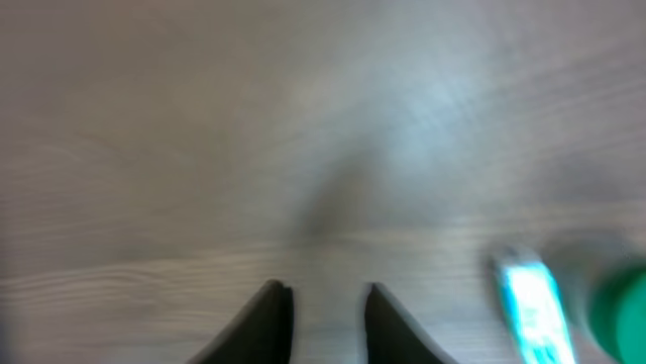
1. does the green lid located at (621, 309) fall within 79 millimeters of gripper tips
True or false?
False
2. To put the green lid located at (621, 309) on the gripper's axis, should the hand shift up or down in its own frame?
down
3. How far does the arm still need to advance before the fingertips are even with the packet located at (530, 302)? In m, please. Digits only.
0.080
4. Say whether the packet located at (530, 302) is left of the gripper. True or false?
False
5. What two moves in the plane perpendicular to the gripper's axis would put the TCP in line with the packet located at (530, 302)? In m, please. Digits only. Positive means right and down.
(0.131, 0.086)
